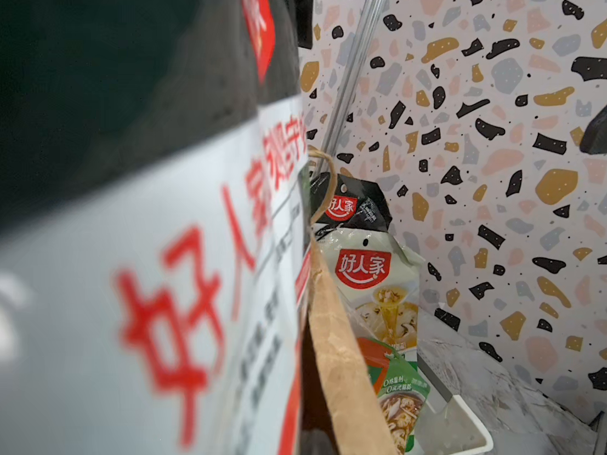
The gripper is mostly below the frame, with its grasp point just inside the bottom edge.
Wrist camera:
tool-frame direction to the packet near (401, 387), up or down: down
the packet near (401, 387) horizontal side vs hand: right
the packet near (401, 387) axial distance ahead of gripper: 0.22 metres
